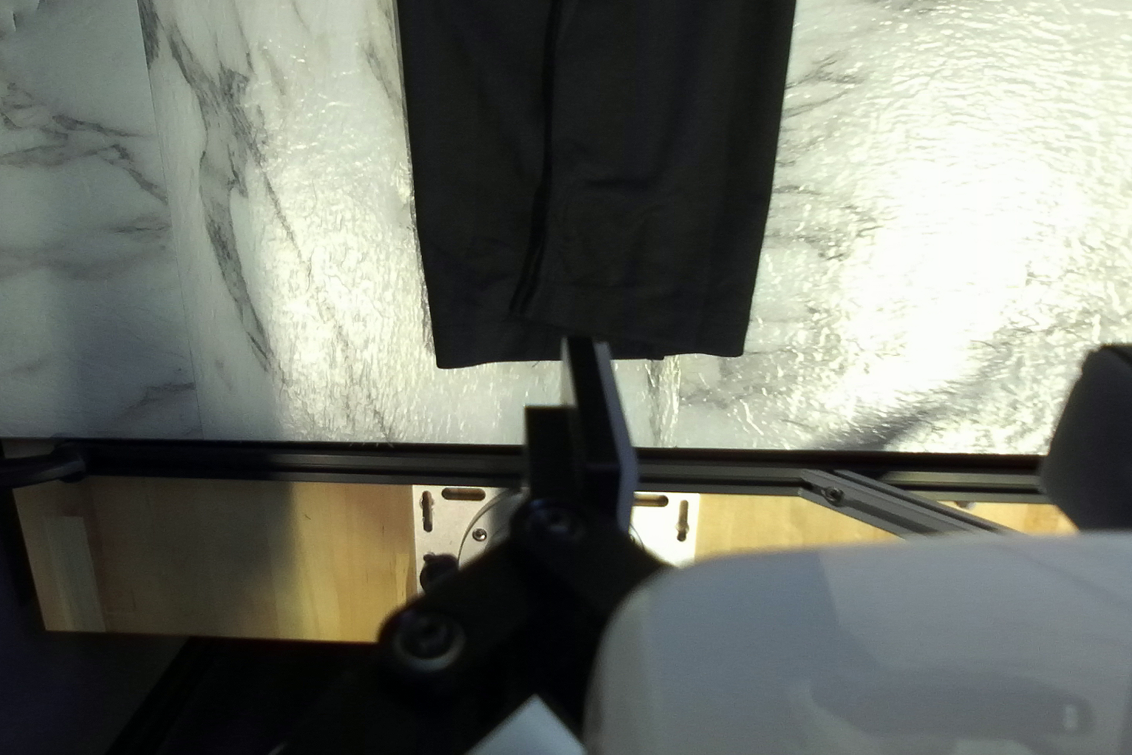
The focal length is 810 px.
**What is the distance between the camera and the cloth at pixel (598, 63)?
a. 45.2 inches
b. 17.1 inches
c. 27.8 inches
d. 73.7 inches**
b

